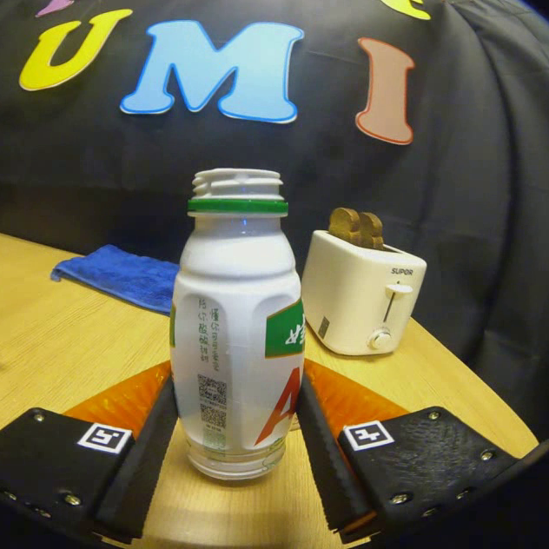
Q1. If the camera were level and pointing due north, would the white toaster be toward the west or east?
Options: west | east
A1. east

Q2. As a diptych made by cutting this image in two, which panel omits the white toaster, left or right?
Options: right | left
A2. left

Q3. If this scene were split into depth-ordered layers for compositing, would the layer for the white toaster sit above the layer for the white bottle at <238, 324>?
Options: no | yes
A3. no

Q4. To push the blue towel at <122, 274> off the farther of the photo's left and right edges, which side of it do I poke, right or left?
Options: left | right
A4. left

